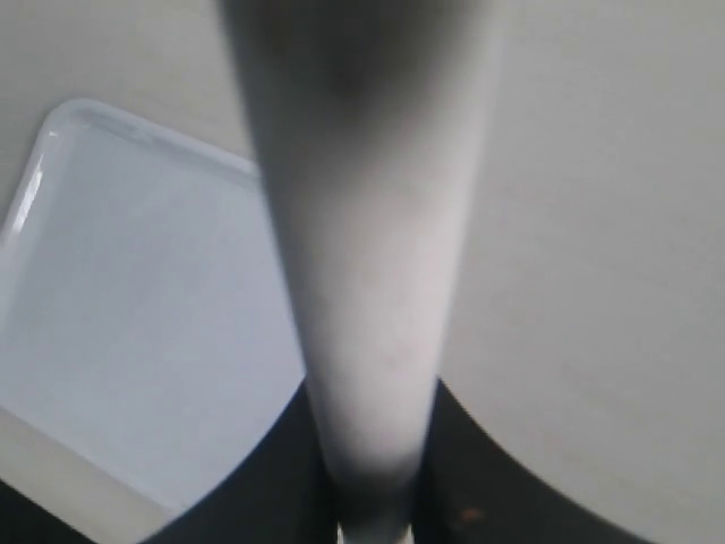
**Checking: how far is the spot at pixel (599, 341) from the spot at pixel (526, 381)?
A) 18 millimeters
B) 8 millimeters
C) 39 millimeters**
C) 39 millimeters

**Could you check which is nearer to the camera, the spot at pixel (670, 351) or the spot at pixel (19, 58)?
A) the spot at pixel (19, 58)
B) the spot at pixel (670, 351)**
B) the spot at pixel (670, 351)

**In the actual world, the spot at pixel (19, 58) is how far from the spot at pixel (613, 391)?
A) 397 millimeters
B) 647 millimeters**
A) 397 millimeters

**What is the depth value of the spot at pixel (526, 381)?
A) 39 millimeters
B) 271 millimeters
C) 142 millimeters
D) 75 millimeters**
B) 271 millimeters

